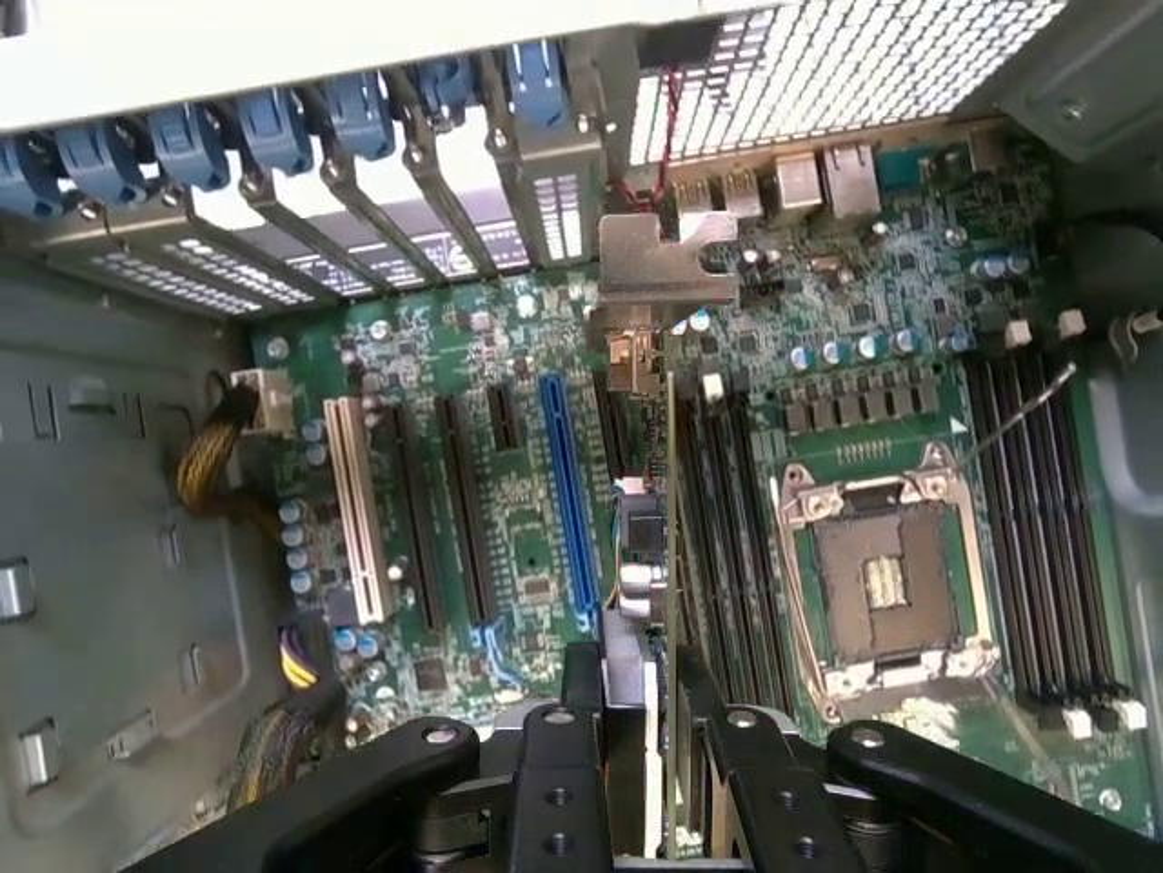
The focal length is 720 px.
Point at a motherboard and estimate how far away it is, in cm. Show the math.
Pixel: (862, 581)
Opposite edges: (297, 601), (1098, 478)
Apparent size = √((1098 - 297)² + (601 - 478)²) = 810 px
True size ≈ 31.8 cm
Depth = focal length · true size / apparent size = 720 · 31.8 / 810 = 28.3 cm
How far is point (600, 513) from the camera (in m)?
0.279
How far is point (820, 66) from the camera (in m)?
0.189
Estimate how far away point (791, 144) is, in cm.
24.2
